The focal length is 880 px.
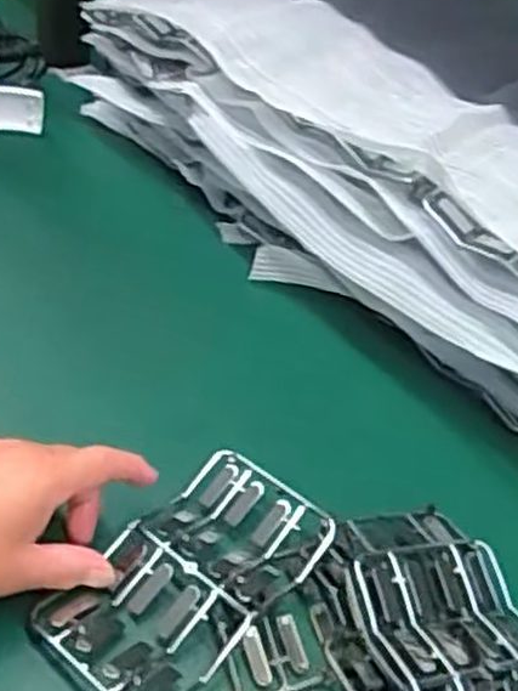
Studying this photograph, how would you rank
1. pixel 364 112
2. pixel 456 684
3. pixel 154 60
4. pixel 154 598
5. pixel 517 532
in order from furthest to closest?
pixel 154 60
pixel 364 112
pixel 517 532
pixel 154 598
pixel 456 684

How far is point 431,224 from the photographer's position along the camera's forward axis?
0.593m

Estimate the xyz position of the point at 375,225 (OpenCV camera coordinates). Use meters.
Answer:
(0.085, -0.088, 0.635)

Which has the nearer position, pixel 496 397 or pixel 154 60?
pixel 496 397

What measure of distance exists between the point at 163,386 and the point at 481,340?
9.45 inches

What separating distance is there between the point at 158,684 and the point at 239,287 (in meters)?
0.327

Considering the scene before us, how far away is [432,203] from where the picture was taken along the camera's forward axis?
23.28 inches

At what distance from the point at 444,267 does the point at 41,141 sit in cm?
41.2

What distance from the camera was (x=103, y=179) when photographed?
78.3 cm

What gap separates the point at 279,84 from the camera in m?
0.668

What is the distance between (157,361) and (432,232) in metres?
0.232

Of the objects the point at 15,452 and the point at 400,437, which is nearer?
the point at 15,452

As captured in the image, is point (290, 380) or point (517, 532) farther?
point (290, 380)

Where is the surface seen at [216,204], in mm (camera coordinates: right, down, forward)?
(-36, -123, 759)

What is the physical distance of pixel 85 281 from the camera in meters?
0.717

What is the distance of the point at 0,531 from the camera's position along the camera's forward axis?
43.4 cm

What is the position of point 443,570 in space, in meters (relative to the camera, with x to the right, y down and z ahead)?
(0.105, 0.127, 0.509)

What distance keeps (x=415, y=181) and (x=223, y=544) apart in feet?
0.904

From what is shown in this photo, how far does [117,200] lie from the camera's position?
2.507 feet

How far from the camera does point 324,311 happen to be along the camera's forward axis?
0.689 meters

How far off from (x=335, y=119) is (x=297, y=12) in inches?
6.55

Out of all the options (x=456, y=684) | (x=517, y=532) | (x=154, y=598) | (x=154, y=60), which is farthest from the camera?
(x=154, y=60)

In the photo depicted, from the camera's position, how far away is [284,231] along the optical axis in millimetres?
731
